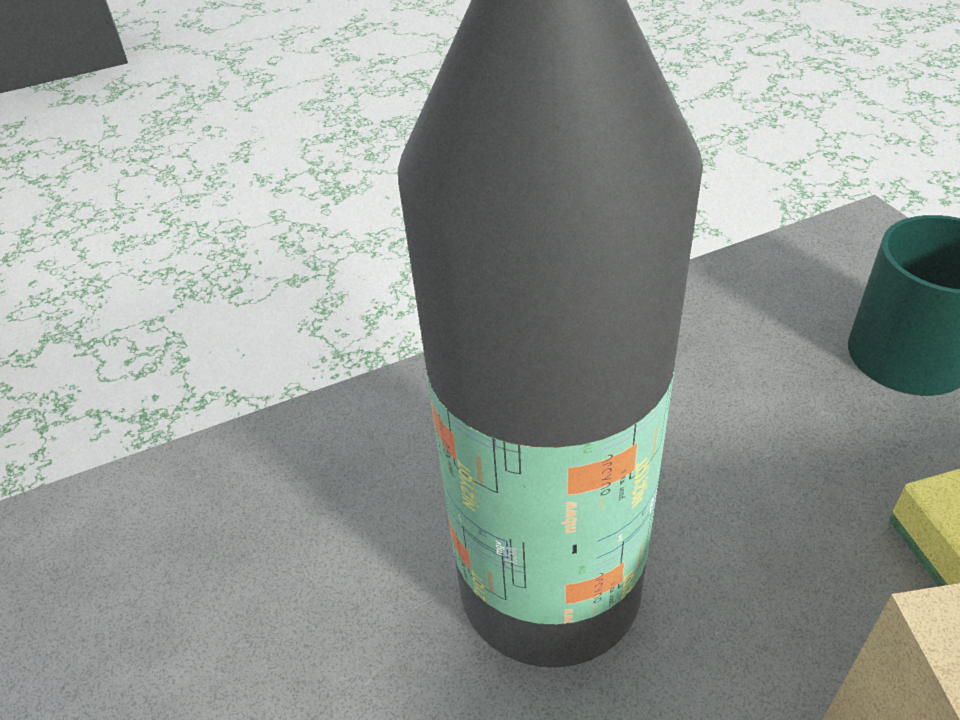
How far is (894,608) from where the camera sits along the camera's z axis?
0.262 metres

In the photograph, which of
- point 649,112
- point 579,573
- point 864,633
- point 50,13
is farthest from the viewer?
point 50,13

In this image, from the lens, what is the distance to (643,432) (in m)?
0.280

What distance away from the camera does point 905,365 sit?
466mm

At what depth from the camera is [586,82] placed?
7.97 inches

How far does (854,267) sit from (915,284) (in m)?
0.130

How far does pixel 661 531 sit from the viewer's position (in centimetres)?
42.4

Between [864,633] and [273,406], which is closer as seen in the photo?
[864,633]

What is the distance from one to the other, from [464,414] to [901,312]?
29.3 cm

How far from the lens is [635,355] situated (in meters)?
0.249

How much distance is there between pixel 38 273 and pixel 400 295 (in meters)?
0.839

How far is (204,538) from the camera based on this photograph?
437mm

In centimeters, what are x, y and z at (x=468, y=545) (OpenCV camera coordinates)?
(-0.5, 7.4, 33.6)

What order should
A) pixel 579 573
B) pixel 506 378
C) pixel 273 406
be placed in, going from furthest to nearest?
pixel 273 406
pixel 579 573
pixel 506 378

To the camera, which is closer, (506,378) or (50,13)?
(506,378)

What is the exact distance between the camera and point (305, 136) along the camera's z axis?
2.252 metres

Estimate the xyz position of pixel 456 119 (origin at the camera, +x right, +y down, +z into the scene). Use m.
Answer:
(-0.006, -0.061, 0.215)

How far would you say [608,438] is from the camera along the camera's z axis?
0.270 metres

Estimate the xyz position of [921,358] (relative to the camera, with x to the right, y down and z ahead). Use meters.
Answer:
(0.241, -0.001, 0.458)

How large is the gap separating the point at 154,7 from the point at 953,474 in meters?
3.178

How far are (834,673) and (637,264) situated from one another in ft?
0.803

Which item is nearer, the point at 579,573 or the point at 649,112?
the point at 649,112

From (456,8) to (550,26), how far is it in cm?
281.5
